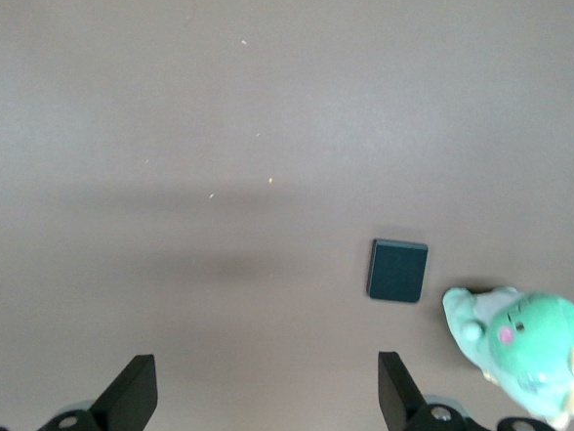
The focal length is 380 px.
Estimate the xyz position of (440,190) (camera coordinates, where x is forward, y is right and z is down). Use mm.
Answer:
(497, 204, -34)

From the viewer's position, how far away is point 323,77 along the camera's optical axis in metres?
0.481

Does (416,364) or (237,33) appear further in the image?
(416,364)

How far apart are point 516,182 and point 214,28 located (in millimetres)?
438

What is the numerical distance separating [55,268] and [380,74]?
0.520m

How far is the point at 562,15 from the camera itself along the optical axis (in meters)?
0.455

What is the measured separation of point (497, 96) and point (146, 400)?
1.679 feet

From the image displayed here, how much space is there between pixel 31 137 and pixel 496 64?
2.014 feet

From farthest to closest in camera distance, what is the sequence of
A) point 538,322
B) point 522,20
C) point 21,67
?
point 21,67 > point 522,20 > point 538,322

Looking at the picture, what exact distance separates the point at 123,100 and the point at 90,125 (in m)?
0.058

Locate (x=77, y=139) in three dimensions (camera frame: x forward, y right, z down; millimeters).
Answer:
(510, -281, -102)

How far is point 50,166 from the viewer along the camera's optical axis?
51.7cm

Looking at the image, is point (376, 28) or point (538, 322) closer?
point (538, 322)

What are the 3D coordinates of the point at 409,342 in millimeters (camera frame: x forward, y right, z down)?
(532, 175, 181)

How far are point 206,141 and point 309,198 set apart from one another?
0.157 m

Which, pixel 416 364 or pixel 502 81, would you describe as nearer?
pixel 502 81

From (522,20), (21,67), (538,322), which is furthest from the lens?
(21,67)

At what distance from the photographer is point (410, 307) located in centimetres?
52.4

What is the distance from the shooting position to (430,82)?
0.476 m

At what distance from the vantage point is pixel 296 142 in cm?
49.6

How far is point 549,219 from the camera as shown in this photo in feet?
1.623

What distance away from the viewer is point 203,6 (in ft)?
1.560

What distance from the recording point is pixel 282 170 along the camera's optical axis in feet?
1.649
